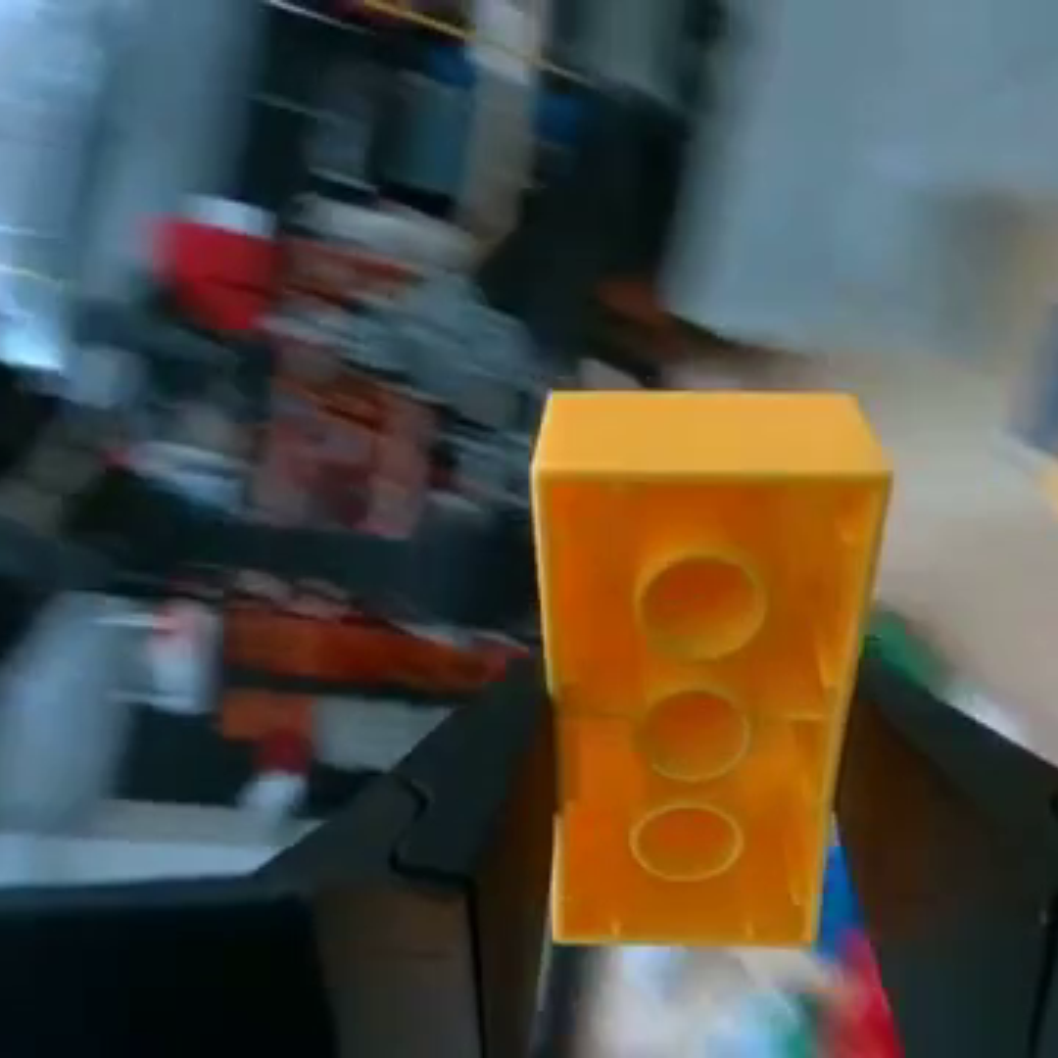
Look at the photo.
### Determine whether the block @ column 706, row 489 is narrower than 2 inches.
yes

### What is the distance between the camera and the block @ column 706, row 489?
around 86 millimetres

